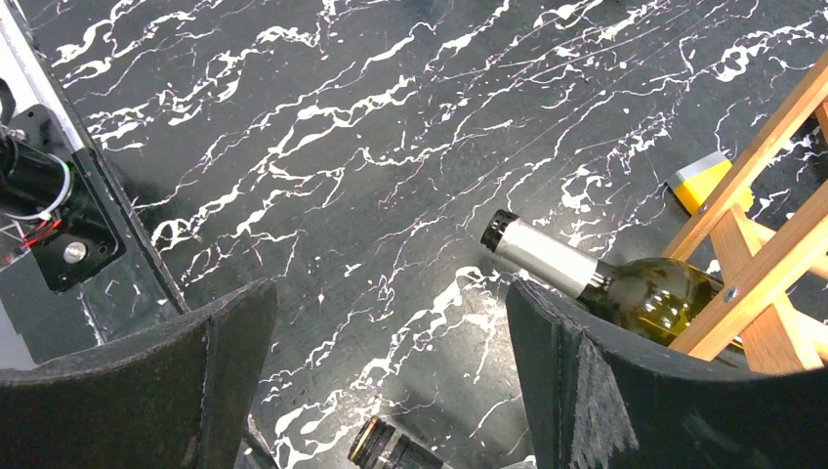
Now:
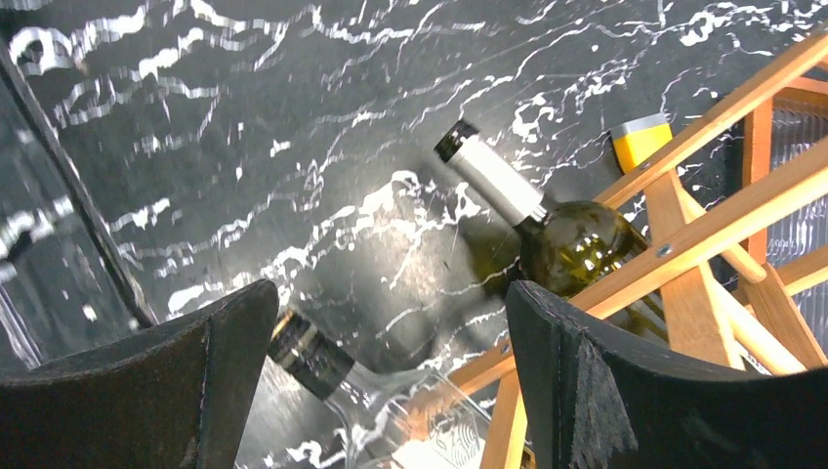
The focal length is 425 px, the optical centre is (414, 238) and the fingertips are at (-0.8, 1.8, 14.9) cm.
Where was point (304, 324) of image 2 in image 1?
[388, 429]
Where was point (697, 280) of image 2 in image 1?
[774, 321]
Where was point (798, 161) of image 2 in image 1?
out of view
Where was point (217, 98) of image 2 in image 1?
[296, 237]
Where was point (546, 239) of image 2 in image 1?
[612, 304]
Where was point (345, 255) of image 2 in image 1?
[425, 356]
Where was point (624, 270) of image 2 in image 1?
[698, 321]
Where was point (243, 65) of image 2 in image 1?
[314, 206]
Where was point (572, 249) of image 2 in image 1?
[644, 310]
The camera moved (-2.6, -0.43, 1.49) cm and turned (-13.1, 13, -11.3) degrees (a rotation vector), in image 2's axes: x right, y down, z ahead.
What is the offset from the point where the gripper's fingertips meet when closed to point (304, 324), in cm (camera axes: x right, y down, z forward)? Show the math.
In image 1: (388, 429)
Lens distortion: small
Corrected for the turn = (388, 429) rotated by (13.1, -13, 11.3) degrees = (266, 310)
Parallax in x = 266 - 304 = -38 px
Pixels from centre = 266 - 414 = -148 px
Depth = (focal length * move right - pixels from centre * move ahead) / parallax = (425 * (-2.6) - (-148) * 1.49) / (-38) = (-1105 - (-220.52)) / (-38) = -884.48 / (-38) = 23.3 cm
Right of the camera = (x - centre x) * depth / focal length = (304 - 414) * 23.3 / 425 = -6.0 cm
Down from the camera = (y - centre y) * depth / focal length = (324 - 238) * 23.3 / 425 = 4.7 cm
Offset = (right, down, depth) - fingertips = (-6.0, 4.7, 23.3) - (-0.8, 1.8, 14.9) = (-5.2, 2.9, 8.4) cm
Is that point where the fingertips would close? no
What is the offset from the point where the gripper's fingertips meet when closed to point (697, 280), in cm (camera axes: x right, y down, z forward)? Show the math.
In image 1: (774, 321)
Lens distortion: small
Corrected for the turn = (774, 321) rotated by (13.1, -13, 11.3) degrees = (616, 267)
Parallax in x = 616 - 697 = -81 px
Pixels from centre = 616 - 414 = 202 px
Depth = (focal length * move right - pixels from centre * move ahead) / parallax = (425 * (-2.6) - 202 * 1.49) / (-81) = (-1105 - 300.98) / (-81) = -1405.98 / (-81) = 17.4 cm
Right of the camera ≈ 11.8 cm
Down from the camera ≈ 1.7 cm
Offset = (right, down, depth) - fingertips = (11.8, 1.7, 17.4) - (-0.8, 1.8, 14.9) = (12.6, -0.1, 2.5) cm
Is that point where the fingertips would close? no
